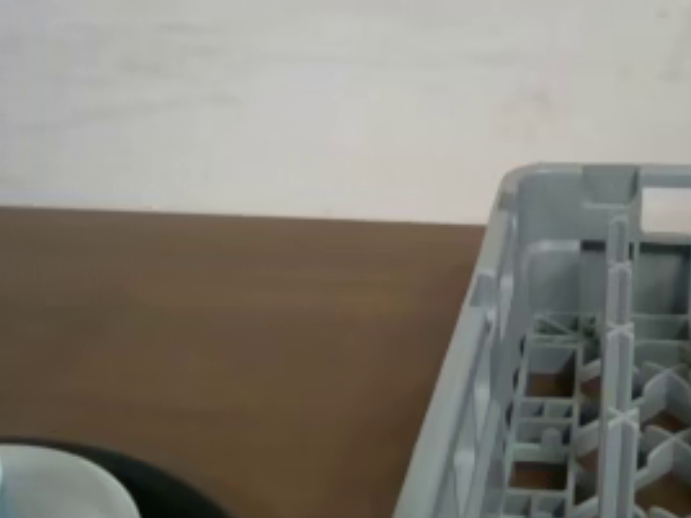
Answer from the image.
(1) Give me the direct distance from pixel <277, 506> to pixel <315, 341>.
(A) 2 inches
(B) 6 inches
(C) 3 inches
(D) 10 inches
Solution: B
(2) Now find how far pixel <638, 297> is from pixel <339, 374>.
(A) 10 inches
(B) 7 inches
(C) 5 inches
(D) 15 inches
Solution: B
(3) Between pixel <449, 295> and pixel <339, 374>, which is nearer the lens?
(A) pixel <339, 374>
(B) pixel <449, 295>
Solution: A
